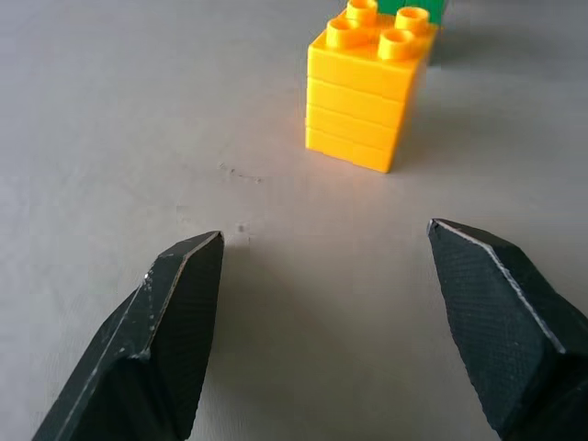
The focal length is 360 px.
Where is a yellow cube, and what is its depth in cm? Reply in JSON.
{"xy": [368, 91], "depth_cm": 10.8}
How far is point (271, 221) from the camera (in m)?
0.115
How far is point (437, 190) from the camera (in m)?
0.121
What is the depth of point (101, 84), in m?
0.159
